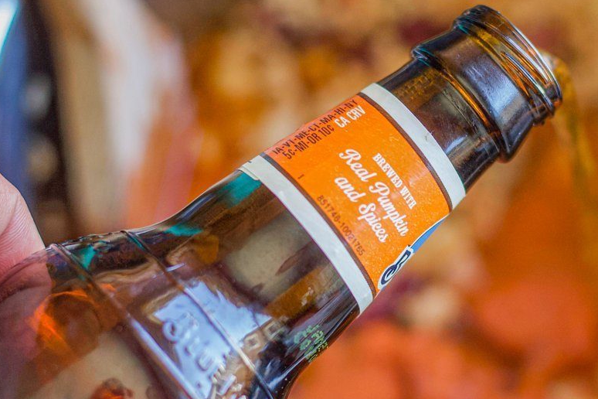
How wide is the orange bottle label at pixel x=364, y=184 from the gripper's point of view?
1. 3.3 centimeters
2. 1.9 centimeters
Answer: 1. 3.3 centimeters
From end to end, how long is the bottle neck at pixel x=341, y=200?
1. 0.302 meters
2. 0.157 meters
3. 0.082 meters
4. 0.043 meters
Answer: 3. 0.082 meters
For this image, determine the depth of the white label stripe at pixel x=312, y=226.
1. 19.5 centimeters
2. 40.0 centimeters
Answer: 1. 19.5 centimeters
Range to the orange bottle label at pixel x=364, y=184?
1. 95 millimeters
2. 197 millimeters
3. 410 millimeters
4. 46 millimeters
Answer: 2. 197 millimeters
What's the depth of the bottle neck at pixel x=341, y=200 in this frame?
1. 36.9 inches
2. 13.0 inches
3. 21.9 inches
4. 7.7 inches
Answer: 4. 7.7 inches
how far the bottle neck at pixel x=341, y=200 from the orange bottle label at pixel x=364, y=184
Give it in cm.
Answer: 0.6 centimeters
